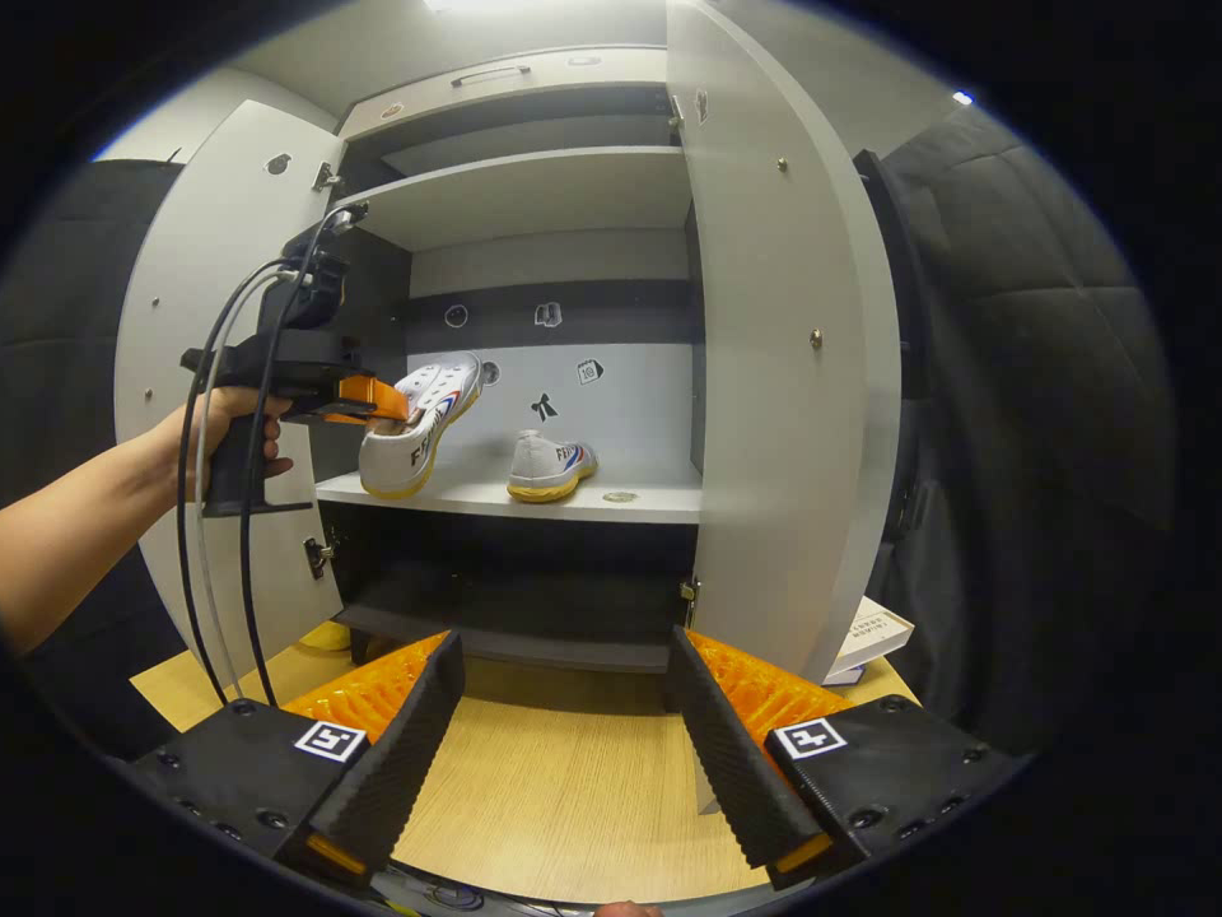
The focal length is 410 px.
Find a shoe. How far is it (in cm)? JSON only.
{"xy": [555, 466], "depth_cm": 39.5}
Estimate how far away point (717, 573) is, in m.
0.29
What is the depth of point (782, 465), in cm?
17.6
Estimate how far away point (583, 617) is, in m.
0.48
